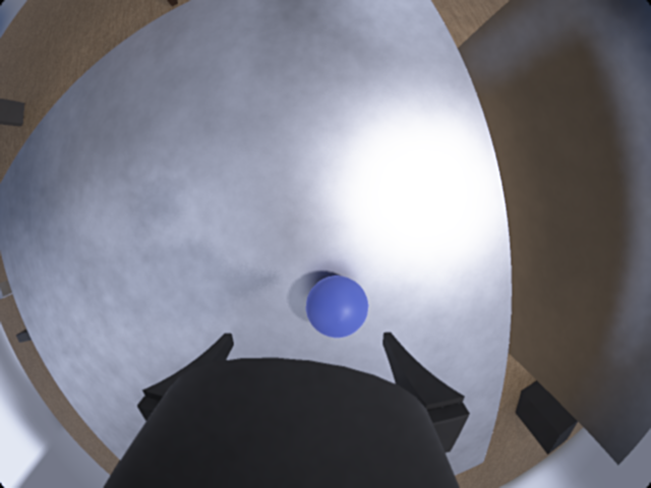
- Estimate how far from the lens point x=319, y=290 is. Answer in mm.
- Around 207 millimeters.
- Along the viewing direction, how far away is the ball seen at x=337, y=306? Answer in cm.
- Roughly 19.5 centimeters.
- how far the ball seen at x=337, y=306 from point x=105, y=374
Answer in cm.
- Just about 44.1 centimeters.
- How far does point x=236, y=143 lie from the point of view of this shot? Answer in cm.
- Its depth is about 21.8 centimeters.
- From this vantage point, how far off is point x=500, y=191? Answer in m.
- Close to 0.233 meters.
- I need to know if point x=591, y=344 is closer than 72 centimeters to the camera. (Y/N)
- Y
